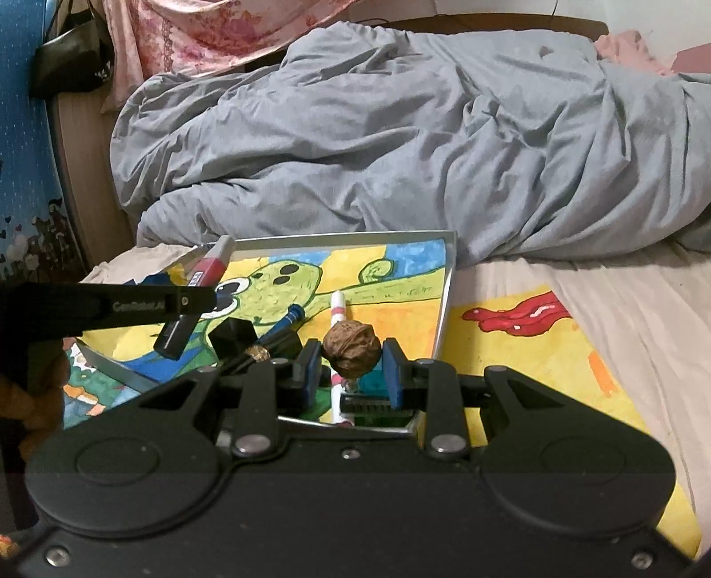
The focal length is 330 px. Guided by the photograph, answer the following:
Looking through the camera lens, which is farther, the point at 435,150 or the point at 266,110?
the point at 266,110

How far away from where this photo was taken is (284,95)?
480 mm

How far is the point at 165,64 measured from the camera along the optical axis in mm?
927

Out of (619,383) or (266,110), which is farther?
(266,110)

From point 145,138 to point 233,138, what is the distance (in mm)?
383

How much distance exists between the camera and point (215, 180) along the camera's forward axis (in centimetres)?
55.6

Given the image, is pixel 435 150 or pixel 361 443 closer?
pixel 361 443

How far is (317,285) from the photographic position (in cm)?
34.3

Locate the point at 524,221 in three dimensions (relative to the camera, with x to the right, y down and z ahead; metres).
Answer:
(0.172, -0.050, 0.299)

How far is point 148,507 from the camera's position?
3.4 cm

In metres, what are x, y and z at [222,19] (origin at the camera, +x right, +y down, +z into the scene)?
(-0.465, -0.889, 0.851)

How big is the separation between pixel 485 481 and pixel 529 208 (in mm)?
315

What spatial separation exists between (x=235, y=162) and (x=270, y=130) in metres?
0.09

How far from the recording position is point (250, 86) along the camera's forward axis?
643 millimetres

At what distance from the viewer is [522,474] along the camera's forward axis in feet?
0.14

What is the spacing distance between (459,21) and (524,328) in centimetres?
116.5

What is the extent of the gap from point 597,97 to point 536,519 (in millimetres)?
394

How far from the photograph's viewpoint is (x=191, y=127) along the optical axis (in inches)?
22.68

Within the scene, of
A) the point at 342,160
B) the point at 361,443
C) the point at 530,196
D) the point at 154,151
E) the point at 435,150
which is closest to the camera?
the point at 361,443

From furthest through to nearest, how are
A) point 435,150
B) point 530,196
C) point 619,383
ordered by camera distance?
1. point 435,150
2. point 530,196
3. point 619,383

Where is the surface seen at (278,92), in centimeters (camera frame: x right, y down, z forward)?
(-12.9, -30.4, 49.7)

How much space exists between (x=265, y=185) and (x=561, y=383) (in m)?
0.42

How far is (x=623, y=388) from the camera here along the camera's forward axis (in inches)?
5.38
